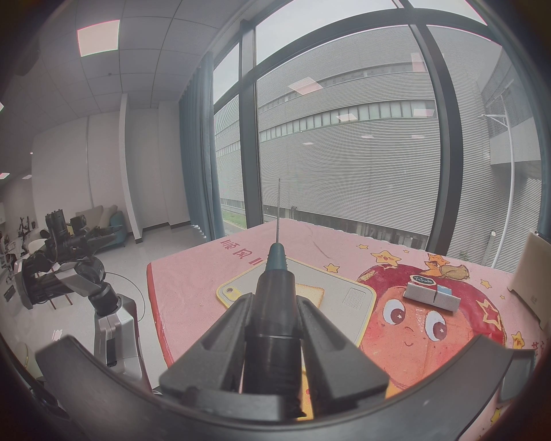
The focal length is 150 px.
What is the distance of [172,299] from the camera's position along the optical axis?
238 millimetres

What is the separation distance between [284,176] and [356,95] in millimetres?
810

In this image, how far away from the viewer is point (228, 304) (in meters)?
0.236

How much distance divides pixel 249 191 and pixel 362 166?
3.302 feet

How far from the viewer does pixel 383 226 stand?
0.767m

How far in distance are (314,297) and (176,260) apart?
384mm

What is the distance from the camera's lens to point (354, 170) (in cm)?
82.2

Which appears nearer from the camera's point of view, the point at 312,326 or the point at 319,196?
the point at 312,326

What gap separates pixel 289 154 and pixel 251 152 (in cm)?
42.2

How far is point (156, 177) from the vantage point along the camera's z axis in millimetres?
2584

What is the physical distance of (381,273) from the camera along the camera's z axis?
286mm

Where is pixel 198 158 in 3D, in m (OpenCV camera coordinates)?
(-1.008, -0.809, 1.742)

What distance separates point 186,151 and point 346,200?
2.563m

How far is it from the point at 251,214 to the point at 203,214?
859mm

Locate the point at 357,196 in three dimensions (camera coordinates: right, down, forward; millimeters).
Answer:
(513, -149, 851)

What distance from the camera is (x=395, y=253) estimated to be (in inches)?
13.97

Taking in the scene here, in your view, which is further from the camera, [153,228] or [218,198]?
[153,228]

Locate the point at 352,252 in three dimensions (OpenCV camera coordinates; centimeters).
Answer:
(21.8, 9.1, 38.7)

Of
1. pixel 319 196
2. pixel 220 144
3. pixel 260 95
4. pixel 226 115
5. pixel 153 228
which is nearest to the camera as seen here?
pixel 319 196

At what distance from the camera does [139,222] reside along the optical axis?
8.254 ft

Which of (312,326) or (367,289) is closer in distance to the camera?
(312,326)

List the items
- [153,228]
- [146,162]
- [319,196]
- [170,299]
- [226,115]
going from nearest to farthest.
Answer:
[170,299]
[319,196]
[226,115]
[146,162]
[153,228]

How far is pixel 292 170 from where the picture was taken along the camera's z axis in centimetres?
117.3
